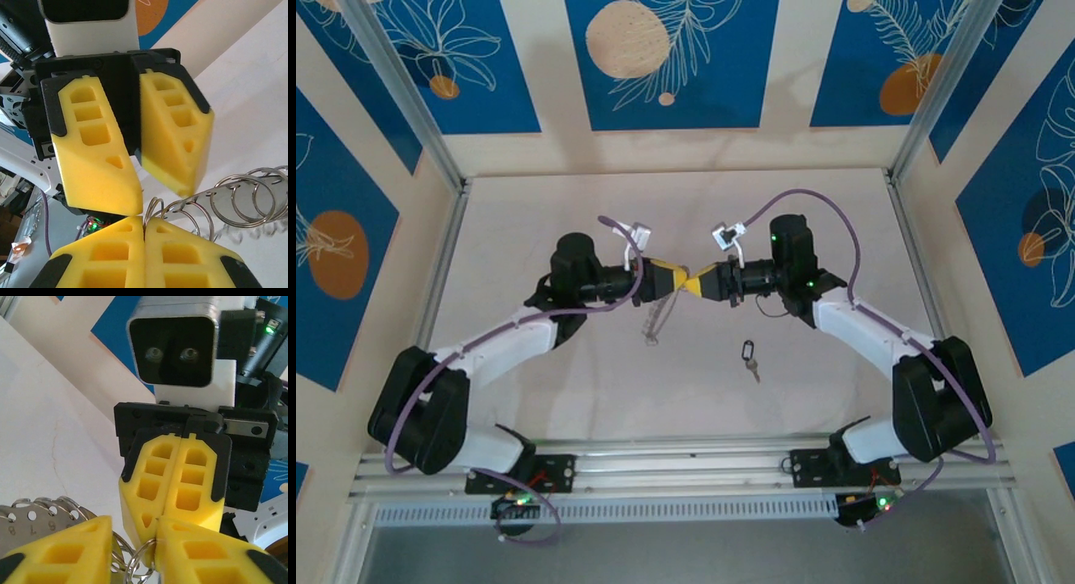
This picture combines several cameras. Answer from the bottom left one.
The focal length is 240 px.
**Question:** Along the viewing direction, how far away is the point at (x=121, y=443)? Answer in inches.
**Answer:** 6.8

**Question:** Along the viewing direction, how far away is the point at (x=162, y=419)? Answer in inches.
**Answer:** 6.1

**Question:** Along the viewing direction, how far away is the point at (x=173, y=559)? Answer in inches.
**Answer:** 2.4

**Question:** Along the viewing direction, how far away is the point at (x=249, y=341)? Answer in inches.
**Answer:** 4.5

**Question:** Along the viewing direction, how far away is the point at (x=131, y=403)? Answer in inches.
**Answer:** 6.4

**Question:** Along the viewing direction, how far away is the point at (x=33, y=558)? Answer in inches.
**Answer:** 2.4

